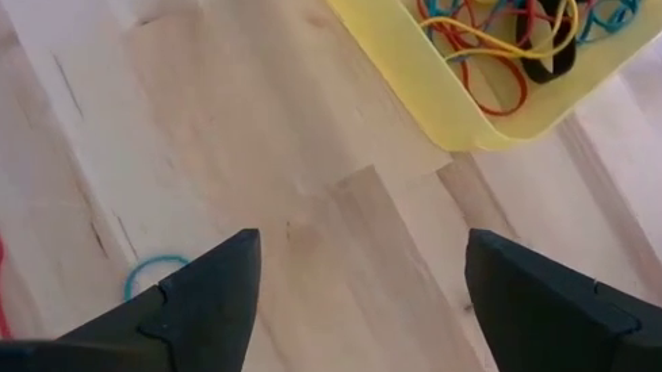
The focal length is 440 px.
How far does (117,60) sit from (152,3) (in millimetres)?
37

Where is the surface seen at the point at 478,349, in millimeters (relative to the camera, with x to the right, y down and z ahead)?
(79, 88, 236)

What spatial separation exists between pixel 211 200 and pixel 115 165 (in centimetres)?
5.0

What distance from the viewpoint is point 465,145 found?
22.4cm

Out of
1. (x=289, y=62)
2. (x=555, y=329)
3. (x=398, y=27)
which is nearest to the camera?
(x=555, y=329)

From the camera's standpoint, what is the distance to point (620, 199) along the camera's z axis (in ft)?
0.868

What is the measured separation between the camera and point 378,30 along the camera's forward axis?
218mm

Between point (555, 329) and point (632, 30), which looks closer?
point (555, 329)

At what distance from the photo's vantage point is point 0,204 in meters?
0.206

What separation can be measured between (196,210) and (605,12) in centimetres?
27.7

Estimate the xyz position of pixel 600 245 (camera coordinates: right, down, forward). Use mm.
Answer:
(159, 35, 258)

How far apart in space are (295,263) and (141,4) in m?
0.160

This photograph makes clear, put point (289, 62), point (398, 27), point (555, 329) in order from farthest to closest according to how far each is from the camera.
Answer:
point (289, 62) > point (398, 27) > point (555, 329)

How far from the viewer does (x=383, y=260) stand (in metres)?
0.234

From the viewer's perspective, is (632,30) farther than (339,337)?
Yes

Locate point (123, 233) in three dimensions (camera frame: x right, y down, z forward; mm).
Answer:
(-101, 23, 214)

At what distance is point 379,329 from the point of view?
0.750 ft

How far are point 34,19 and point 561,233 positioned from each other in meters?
0.308

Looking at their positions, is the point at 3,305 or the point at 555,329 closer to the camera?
the point at 555,329

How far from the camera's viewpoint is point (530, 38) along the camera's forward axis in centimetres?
25.1

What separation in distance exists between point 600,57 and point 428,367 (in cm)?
21.7

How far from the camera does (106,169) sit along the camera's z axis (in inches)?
8.54

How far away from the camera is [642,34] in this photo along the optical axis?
28.1 cm
